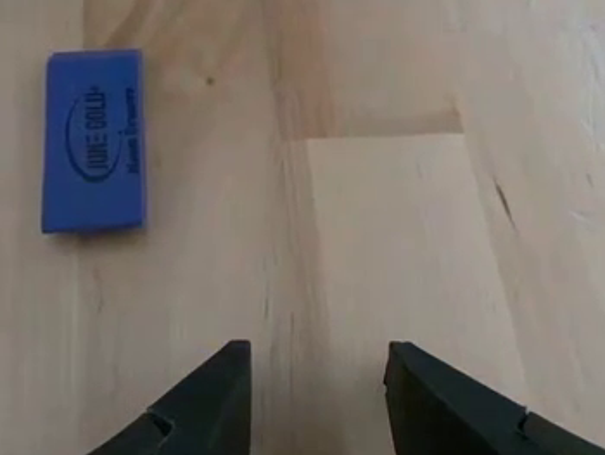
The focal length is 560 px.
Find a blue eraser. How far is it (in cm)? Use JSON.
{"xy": [94, 175], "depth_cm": 11.9}
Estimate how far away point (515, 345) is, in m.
0.121
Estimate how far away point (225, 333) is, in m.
0.116
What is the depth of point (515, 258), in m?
0.129
